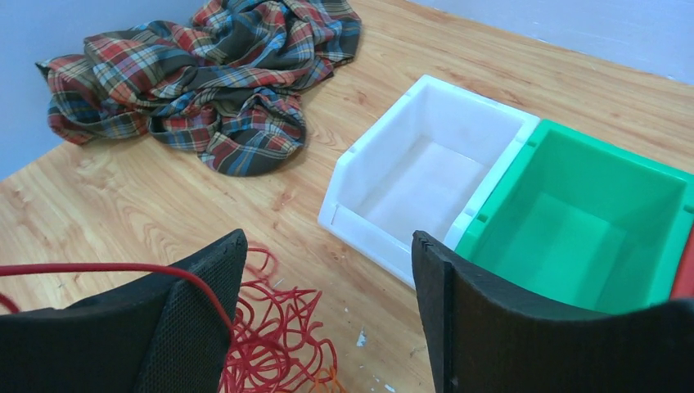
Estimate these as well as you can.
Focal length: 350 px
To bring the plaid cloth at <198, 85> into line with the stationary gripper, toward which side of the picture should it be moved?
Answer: right
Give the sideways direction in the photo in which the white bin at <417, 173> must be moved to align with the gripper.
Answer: left
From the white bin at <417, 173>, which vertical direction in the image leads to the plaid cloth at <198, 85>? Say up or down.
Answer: up
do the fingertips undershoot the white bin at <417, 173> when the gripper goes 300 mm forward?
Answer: nope
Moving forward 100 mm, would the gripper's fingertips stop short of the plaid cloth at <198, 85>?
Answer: yep
